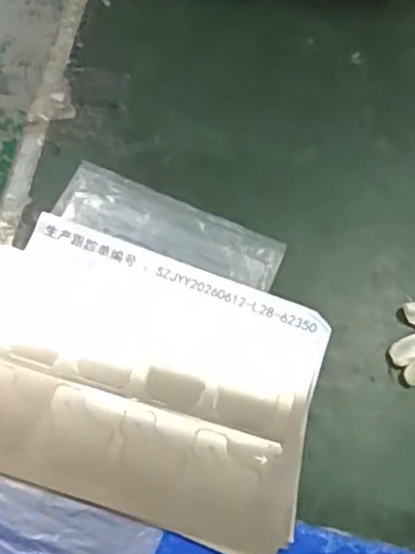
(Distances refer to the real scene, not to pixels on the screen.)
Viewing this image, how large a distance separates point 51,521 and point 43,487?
2.7 cm

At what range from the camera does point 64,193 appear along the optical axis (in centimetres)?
65.4

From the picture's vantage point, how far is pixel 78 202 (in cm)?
65.4

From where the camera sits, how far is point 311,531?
56.1 centimetres

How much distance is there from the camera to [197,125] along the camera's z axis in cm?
70.9

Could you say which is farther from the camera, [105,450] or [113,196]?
[113,196]

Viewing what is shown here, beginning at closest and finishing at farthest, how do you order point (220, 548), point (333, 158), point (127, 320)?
1. point (220, 548)
2. point (127, 320)
3. point (333, 158)

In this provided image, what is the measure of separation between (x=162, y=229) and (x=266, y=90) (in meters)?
0.21

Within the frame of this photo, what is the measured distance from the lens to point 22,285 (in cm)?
60.8

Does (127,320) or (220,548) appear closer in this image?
(220,548)

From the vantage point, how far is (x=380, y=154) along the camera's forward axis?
0.73 metres

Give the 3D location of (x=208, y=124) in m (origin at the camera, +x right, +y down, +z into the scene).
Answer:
(0.000, -0.163, 0.710)

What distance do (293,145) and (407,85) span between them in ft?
0.55

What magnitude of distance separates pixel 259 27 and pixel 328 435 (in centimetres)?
47.8

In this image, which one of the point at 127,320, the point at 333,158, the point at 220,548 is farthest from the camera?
the point at 333,158

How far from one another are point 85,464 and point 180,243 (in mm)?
227

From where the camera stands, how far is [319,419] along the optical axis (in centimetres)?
60.0

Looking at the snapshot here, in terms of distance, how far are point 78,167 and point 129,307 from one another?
0.16m

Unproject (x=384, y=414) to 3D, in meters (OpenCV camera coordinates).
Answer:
(0.154, 0.121, 0.615)

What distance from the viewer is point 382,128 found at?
74.6cm

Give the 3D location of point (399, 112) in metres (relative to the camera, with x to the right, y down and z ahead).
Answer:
(0.209, -0.182, 0.759)

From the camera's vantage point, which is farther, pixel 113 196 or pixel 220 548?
pixel 113 196

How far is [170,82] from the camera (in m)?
0.73
